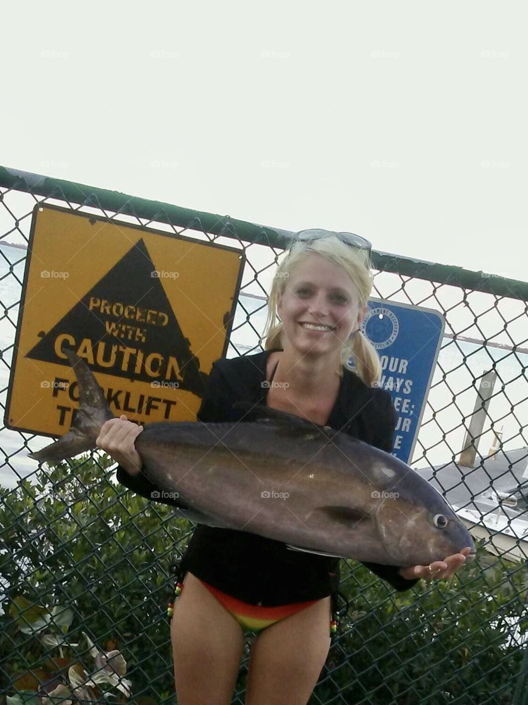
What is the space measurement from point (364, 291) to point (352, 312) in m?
0.09

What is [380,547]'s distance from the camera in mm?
2186

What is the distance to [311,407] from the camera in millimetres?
2438

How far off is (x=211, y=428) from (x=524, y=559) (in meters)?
1.80

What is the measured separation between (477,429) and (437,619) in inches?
181

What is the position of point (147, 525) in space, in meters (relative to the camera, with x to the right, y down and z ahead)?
(-0.59, 0.87, 3.50)

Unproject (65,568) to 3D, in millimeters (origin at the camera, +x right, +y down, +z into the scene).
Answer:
(-953, 1036, 3328)

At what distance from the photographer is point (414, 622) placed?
11.0 feet

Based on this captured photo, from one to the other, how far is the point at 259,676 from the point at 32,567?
1.48 m

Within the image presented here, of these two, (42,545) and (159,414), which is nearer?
(159,414)

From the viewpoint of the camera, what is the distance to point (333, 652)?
333 cm

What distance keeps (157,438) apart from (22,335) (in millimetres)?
680

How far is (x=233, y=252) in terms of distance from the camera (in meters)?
2.55

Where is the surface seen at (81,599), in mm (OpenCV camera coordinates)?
(-850, 1152, 3230)

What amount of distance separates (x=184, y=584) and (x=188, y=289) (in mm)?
1033

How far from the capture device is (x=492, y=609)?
11.1ft

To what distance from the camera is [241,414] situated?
7.72ft

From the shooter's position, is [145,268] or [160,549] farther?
[160,549]

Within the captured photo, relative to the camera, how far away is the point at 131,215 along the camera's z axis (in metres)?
2.47

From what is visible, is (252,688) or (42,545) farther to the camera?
(42,545)

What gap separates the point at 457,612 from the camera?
11.2 feet
